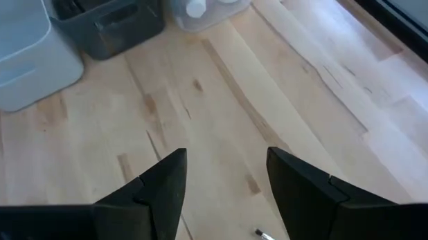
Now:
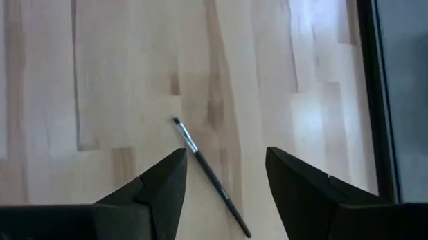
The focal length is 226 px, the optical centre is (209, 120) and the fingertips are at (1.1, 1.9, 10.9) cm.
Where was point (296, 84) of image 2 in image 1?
[360, 124]
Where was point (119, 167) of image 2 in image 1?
out of view
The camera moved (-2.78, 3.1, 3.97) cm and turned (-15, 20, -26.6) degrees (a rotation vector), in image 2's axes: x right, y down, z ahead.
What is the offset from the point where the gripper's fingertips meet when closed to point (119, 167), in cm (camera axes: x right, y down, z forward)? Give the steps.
In image 1: out of view, so can't triangulate
Depth ≈ 19.3 cm
Right of the camera = (x - centre x) × depth / focal length = (119 - 209) × 19.3 / 226 = -7.7 cm
Down from the camera = (y - centre y) × depth / focal length = (167 - 120) × 19.3 / 226 = 4.0 cm
From the fingertips = (right, down, depth) - fingertips = (-7.7, 4.0, 19.3) - (1.1, 1.9, 10.9) = (-8.8, 2.1, 8.4) cm
Would the fingertips close on that exact spot? no
